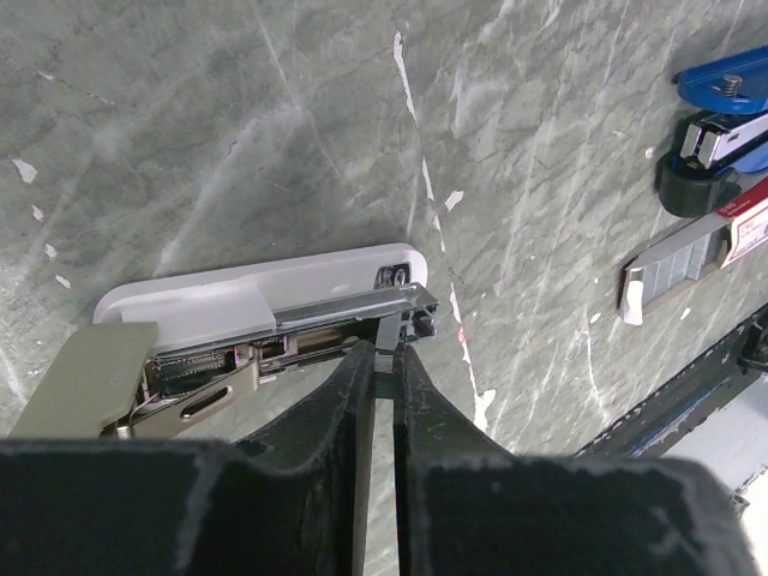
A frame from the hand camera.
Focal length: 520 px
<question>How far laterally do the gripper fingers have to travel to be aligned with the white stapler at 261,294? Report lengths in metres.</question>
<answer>left by 0.037 metres</answer>
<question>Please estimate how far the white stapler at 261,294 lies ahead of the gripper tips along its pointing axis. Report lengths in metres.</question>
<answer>~0.014 metres</answer>
